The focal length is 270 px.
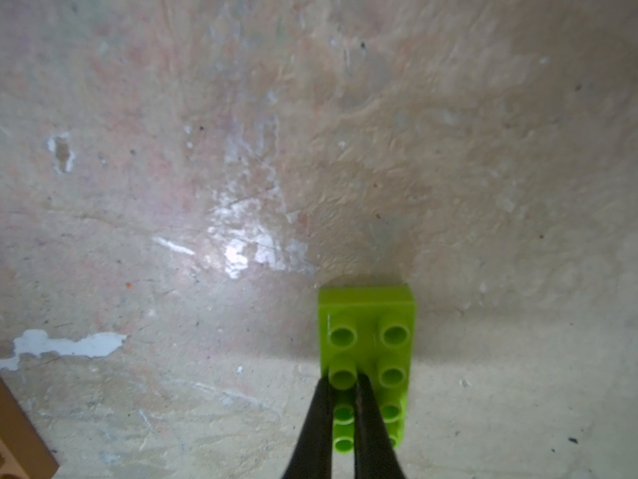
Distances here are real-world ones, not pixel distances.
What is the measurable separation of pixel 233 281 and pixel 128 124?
50mm

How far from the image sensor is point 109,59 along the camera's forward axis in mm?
70

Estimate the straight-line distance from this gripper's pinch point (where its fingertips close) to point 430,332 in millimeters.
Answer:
38

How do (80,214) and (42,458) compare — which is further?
(42,458)

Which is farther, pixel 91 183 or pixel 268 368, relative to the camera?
pixel 268 368

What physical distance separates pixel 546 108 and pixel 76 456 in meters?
0.22

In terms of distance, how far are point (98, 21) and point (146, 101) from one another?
1.7 cm

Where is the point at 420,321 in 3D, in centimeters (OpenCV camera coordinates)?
(3.7, 2.8, 9.6)

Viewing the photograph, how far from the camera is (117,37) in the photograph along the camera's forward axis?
0.07 metres

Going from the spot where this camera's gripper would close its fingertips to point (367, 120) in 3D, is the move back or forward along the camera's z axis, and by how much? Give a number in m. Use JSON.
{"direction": "back", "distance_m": 0.023}

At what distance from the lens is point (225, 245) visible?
0.09 m

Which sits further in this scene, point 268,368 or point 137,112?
point 268,368

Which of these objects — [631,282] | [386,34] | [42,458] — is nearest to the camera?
[386,34]

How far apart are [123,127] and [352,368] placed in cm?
9.3

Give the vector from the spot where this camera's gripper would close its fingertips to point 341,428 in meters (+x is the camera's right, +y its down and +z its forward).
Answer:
(0.000, 0.014, 0.003)

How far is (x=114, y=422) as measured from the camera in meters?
0.12

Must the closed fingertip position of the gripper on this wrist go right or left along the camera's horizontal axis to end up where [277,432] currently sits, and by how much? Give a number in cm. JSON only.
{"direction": "left", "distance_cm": 2.6}

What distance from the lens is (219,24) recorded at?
0.07 m

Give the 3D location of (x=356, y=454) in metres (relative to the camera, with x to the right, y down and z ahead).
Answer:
(0.012, 0.060, 0.081)

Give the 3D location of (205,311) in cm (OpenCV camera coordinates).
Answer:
(-3.9, 2.3, 9.8)

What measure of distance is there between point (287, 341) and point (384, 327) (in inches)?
1.55

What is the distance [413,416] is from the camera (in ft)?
0.38

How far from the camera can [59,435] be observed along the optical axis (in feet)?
0.41

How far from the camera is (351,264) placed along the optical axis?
8.8 centimetres

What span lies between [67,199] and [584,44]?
0.481 ft

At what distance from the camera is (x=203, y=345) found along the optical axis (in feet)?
0.34

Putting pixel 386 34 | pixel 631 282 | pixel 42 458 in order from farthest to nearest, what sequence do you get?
pixel 42 458 → pixel 631 282 → pixel 386 34
